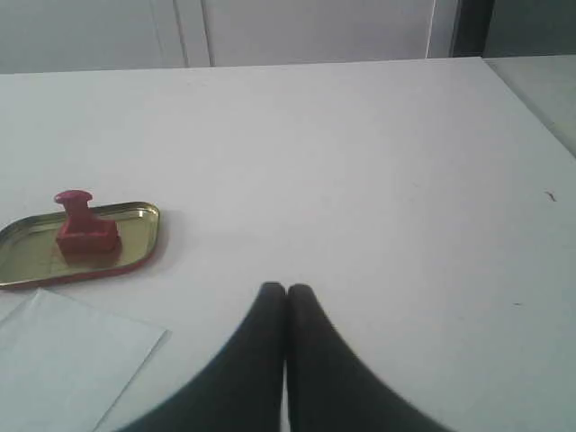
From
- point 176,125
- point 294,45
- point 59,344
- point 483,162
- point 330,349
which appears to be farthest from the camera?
point 294,45

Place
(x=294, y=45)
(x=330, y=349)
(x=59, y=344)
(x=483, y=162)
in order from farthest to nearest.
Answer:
(x=294, y=45) → (x=483, y=162) → (x=59, y=344) → (x=330, y=349)

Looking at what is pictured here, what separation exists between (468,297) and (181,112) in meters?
0.436

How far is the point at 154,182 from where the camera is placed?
1.549 ft

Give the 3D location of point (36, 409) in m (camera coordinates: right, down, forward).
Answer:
(-0.156, 0.134, 0.278)

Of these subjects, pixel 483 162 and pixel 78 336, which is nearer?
pixel 78 336

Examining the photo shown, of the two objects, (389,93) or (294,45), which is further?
(294,45)

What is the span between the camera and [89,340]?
31.7 centimetres

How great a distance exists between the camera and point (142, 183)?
0.472m

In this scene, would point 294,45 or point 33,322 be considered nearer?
point 33,322

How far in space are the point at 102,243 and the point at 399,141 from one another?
1.060 feet

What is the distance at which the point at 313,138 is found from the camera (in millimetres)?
520

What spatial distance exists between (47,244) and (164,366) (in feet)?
0.604

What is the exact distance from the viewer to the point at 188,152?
51.6cm

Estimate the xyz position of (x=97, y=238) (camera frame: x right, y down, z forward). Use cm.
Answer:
(-16.3, 3.7, 38.5)

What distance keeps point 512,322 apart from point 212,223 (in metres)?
0.253

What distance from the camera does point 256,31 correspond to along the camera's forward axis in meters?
0.777

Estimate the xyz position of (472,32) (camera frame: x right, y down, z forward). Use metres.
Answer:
(0.312, -0.274, 0.754)

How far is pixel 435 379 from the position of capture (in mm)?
274

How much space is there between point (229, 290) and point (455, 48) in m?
0.633

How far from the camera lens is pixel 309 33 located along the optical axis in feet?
2.554

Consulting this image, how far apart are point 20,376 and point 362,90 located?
49.9 cm

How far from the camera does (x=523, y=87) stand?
1.895 ft
